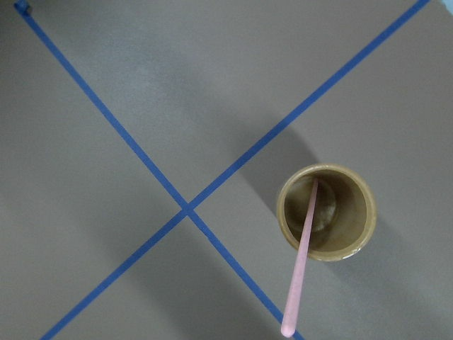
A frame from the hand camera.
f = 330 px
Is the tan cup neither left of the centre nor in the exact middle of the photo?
Yes
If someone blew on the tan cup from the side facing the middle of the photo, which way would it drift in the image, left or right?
Right
